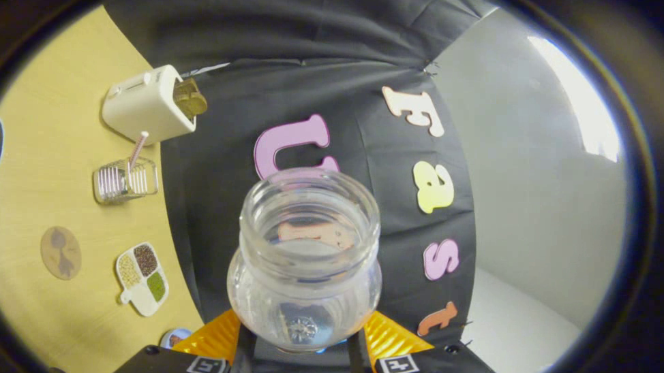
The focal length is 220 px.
- Estimate how far from the lens point (394,205) is. Round it.
- 82 cm
- Estimate how far from the lens point (416,129) is. Round it.
- 92 cm
- Estimate how far from the lens point (468,245) is. Round it.
- 90 cm
